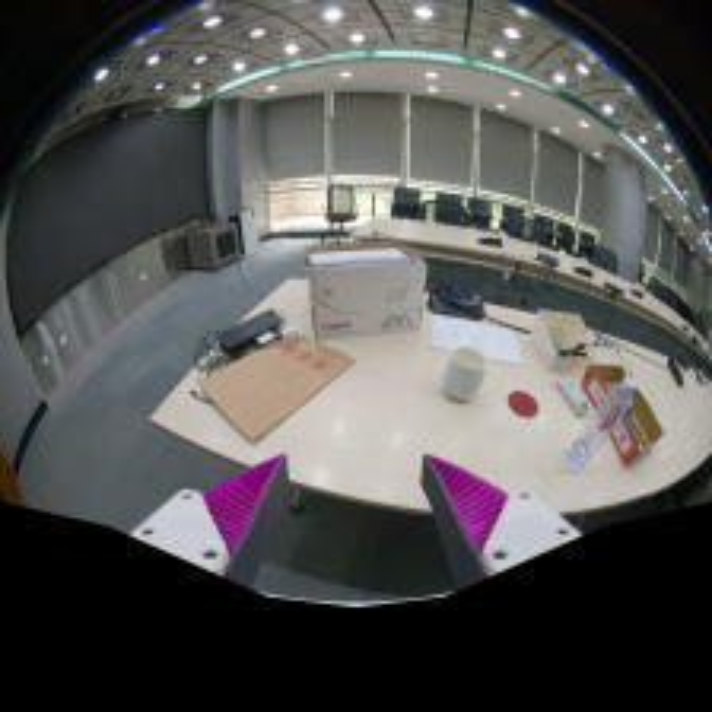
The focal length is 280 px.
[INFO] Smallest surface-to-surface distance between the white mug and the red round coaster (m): 0.108 m
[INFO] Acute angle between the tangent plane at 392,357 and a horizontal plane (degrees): 0 degrees
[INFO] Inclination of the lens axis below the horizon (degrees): 38 degrees
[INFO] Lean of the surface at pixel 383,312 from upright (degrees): 0 degrees
